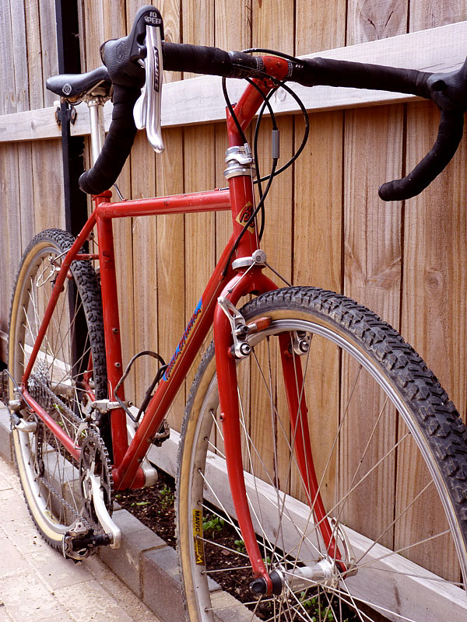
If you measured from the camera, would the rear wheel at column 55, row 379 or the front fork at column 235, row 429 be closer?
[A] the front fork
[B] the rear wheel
A
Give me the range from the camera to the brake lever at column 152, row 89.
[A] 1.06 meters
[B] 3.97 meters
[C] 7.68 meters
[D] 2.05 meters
A
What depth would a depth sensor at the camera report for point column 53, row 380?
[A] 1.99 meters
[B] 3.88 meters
A
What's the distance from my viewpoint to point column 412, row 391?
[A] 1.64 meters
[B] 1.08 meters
B
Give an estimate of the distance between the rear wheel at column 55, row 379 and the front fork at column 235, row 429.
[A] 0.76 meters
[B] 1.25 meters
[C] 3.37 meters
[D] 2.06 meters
A
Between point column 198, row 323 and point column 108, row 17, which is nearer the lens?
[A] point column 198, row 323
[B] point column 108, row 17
A
